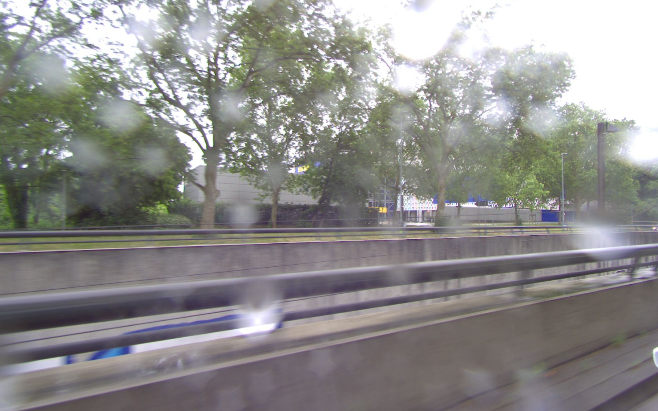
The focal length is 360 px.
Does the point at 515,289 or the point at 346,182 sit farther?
the point at 346,182

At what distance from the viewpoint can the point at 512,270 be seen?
1634cm

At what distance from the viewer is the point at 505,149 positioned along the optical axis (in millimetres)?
38553

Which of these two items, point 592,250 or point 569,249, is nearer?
point 569,249

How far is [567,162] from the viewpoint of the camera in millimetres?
61036

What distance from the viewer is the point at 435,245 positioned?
1371 cm

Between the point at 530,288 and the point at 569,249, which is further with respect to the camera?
the point at 569,249

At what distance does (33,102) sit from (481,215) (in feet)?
250

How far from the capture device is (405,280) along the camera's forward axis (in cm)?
1287

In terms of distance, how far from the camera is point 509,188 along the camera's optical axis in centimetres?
5437

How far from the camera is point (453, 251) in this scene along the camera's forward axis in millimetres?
14202

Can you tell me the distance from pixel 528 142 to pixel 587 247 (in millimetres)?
18663

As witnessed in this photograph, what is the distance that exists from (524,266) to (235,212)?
108 feet

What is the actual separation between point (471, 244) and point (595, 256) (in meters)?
11.1

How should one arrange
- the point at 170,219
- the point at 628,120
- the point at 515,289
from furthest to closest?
the point at 628,120
the point at 170,219
the point at 515,289

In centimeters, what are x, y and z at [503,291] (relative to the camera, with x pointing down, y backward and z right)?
(367, -1592, 774)

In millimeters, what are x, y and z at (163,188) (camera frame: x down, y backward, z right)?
(-1550, -33305, -15537)

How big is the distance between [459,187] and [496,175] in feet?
17.9

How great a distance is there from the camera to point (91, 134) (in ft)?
86.0

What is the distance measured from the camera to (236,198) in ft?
163

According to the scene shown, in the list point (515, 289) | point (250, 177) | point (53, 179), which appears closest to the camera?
point (515, 289)

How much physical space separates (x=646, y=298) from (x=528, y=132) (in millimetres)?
35066

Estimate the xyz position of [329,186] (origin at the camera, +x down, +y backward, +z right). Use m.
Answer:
(-2.01, -38.94, -0.02)
